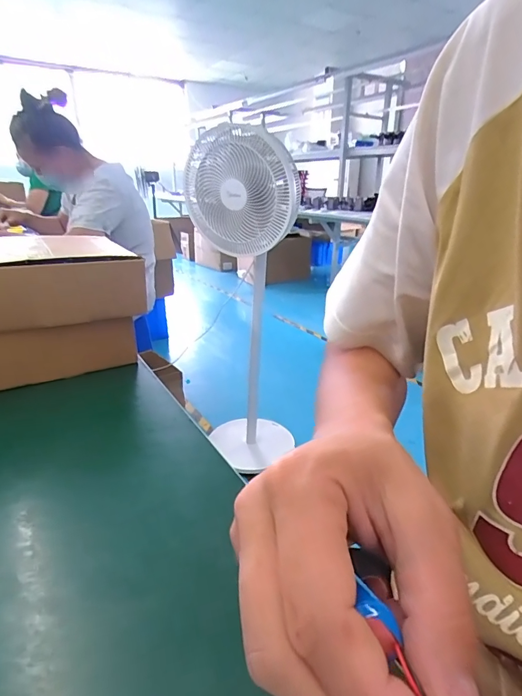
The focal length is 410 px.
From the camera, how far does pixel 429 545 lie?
0.14m

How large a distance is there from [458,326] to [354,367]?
9.0 cm

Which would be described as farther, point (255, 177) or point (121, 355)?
point (255, 177)

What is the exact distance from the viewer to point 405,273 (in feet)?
0.90

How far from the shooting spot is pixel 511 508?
210 mm

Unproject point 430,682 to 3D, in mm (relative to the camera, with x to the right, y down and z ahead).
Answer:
(45, 88, 109)

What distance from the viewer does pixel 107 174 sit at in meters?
1.39

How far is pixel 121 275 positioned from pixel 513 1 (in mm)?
406

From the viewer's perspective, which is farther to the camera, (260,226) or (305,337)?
(305,337)

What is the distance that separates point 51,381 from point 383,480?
446mm

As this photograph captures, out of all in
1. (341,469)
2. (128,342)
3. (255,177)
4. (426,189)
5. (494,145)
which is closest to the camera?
(341,469)

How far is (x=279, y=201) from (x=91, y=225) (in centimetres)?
64.9

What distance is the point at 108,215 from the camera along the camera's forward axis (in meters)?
1.37

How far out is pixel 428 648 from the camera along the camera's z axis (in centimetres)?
11.4

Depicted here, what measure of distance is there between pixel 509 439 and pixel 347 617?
142 millimetres

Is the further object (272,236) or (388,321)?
(272,236)

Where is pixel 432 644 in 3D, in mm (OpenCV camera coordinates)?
(48, 82, 114)

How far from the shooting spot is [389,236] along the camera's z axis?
0.28 metres

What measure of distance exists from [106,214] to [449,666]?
1471 millimetres

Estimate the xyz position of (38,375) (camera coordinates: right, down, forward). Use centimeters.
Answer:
(-25.9, 3.2, 47.8)

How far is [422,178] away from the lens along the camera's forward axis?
0.25 metres

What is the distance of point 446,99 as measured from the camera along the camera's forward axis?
230mm

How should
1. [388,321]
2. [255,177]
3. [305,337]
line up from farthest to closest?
[305,337], [255,177], [388,321]
